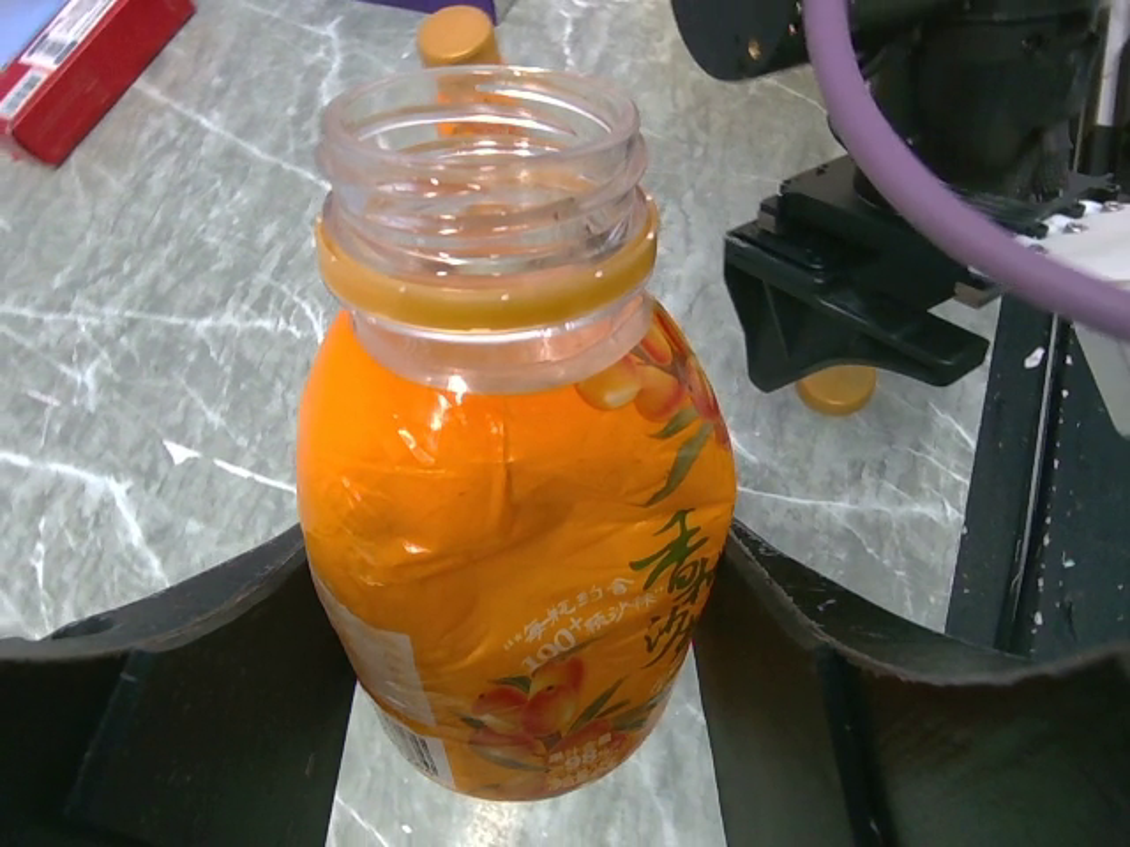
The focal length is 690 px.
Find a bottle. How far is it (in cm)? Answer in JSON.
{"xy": [516, 459], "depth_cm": 8.0}
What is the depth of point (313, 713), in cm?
10.7
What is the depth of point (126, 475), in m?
0.400
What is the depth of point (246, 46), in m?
0.544
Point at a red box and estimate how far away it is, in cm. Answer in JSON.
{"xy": [67, 78], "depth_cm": 49.7}
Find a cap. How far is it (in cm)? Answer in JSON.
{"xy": [456, 36], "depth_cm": 34.5}
